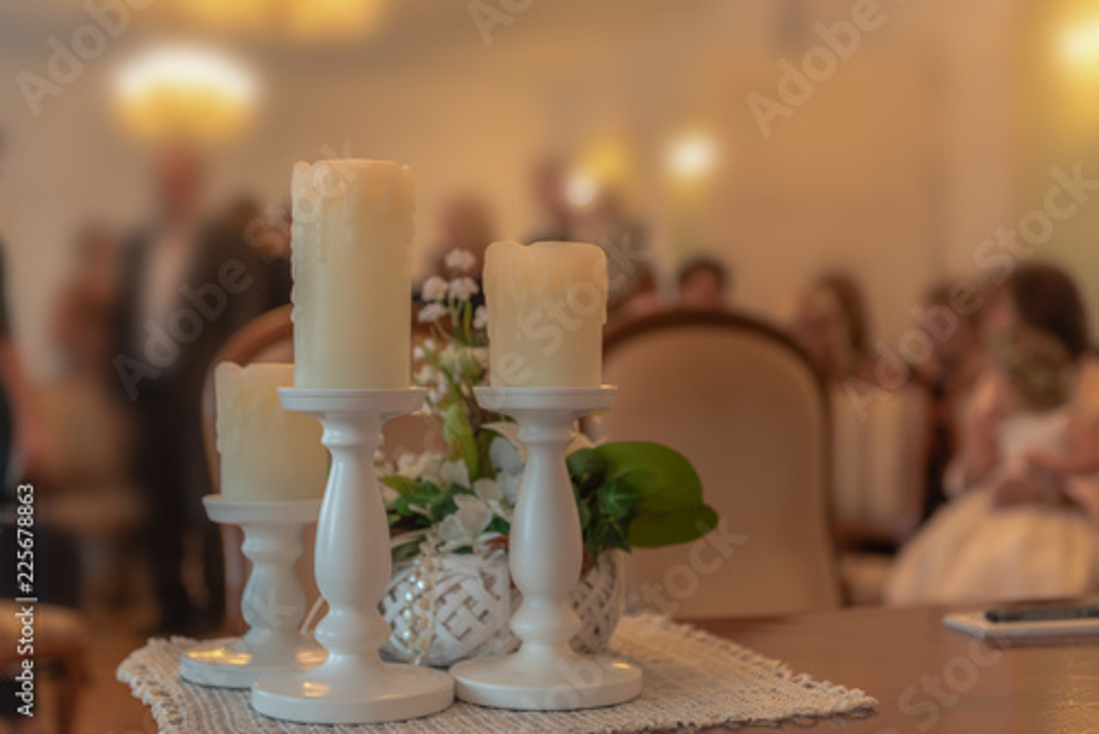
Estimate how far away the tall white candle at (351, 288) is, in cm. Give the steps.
Edges: (351, 159), (351, 390)
Real span ≈ 12.3 cm
Span in pixels = 390 − 159 = 231 px
Focal length ≈ 1220 px
Distance = focal length × real span ÷ span in pixels = 1220 × 12.3 ÷ 231 = 65.0 cm
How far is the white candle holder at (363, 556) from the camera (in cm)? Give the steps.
Edges: (353, 390), (351, 724)
Real span ≈ 17.8 cm
Span in pixels = √((353 − 351)² + (724 − 390)²) = 334 px
Distance = focal length × real span ÷ span in pixels = 1220 × 17.8 ÷ 334 = 65.0 cm
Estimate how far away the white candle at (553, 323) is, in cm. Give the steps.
Edges: (545, 241), (545, 387)
Real span ≈ 8.1 cm
Span in pixels = 387 − 241 = 146 px
Distance = focal length × real span ÷ span in pixels = 1220 × 8.1 ÷ 146 = 67.7 cm
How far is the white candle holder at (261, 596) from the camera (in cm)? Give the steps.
Edges: (249, 501), (249, 688)
Real span ≈ 11.3 cm
Span in pixels = 688 − 501 = 187 px
Distance = focal length × real span ÷ span in pixels = 1220 × 11.3 ÷ 187 = 73.7 cm
